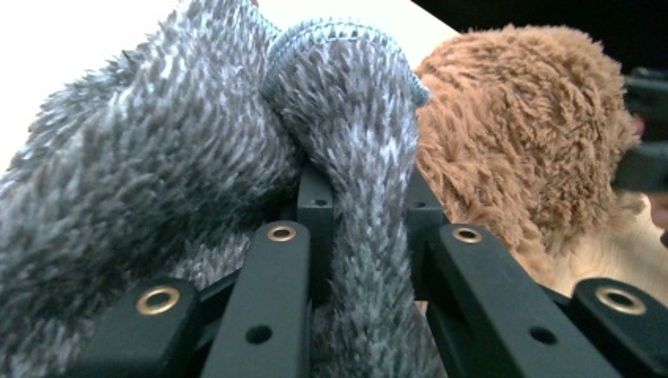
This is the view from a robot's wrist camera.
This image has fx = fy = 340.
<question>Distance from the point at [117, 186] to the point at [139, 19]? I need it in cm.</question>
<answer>Approx. 31 cm</answer>
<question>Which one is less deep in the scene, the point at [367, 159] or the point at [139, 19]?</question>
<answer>The point at [367, 159]</answer>
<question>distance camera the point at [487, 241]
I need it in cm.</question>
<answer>Approx. 8 cm</answer>
